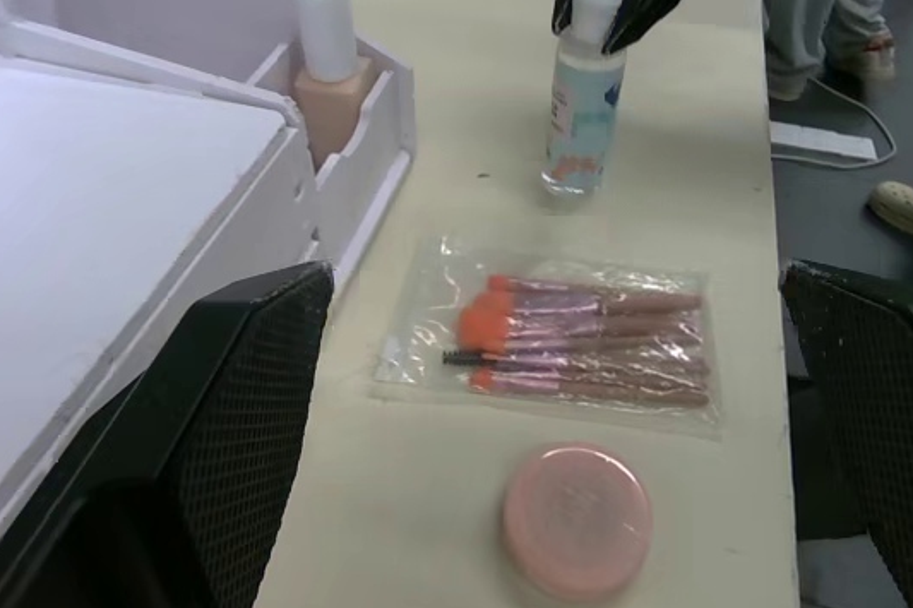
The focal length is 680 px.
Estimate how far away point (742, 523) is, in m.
0.248
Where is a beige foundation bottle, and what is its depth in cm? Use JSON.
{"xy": [334, 83], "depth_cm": 31.6}
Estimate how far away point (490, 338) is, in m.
0.303
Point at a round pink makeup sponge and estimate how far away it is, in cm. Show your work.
Position in the image: (578, 516)
Endpoints: (504, 523), (650, 523)
Apparent size = 650 - 504 = 146 px
Physical size ≈ 5.3 cm
Depth = focal length · physical size / apparent size = 680 · 5.3 / 146 = 24.7 cm
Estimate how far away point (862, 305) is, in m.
0.081
